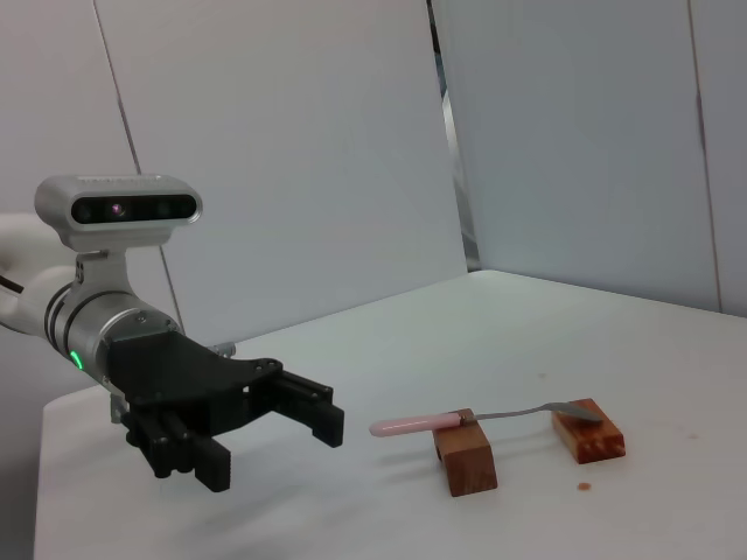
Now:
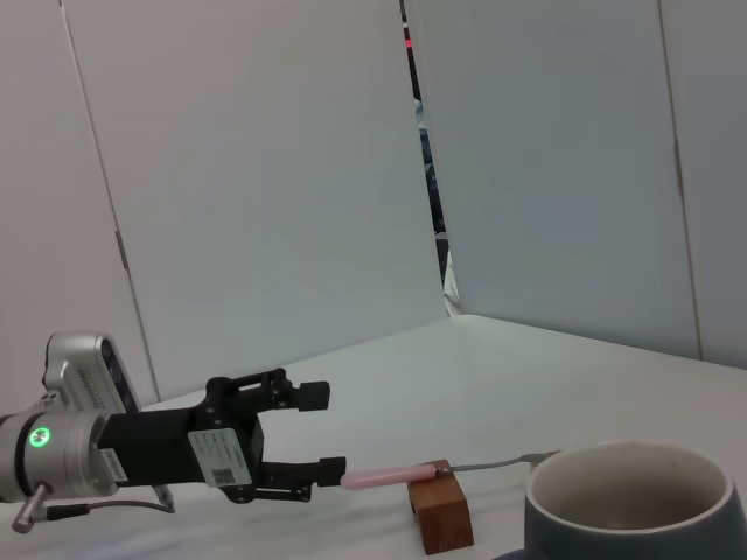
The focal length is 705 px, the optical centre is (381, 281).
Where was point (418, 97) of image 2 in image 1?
[438, 51]
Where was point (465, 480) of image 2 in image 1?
[488, 427]
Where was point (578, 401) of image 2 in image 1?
[598, 353]
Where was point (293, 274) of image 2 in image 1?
[316, 232]
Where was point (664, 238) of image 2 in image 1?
[686, 191]
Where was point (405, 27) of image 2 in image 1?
out of view
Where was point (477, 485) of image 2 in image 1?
[501, 432]
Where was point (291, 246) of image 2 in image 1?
[313, 204]
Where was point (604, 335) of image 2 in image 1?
[624, 288]
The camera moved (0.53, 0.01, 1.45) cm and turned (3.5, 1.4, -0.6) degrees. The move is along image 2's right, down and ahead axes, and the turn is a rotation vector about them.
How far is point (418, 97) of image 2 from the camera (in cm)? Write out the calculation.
In image 1: (438, 51)
Lens distortion: small
Without the rotation = (438, 51) rotated by (-3.5, -1.4, 0.6) degrees = (422, 99)
Shift in x = 422 - 418 = 4 px, too small to triangulate
Depth: about 103.3 cm
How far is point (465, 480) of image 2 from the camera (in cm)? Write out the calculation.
In image 1: (488, 427)
Lens distortion: small
Without the rotation = (488, 427) rotated by (-3.5, -1.4, 0.6) degrees = (470, 473)
Shift in y = 473 - 480 = -7 px, too small to triangulate
Depth: about 51.5 cm
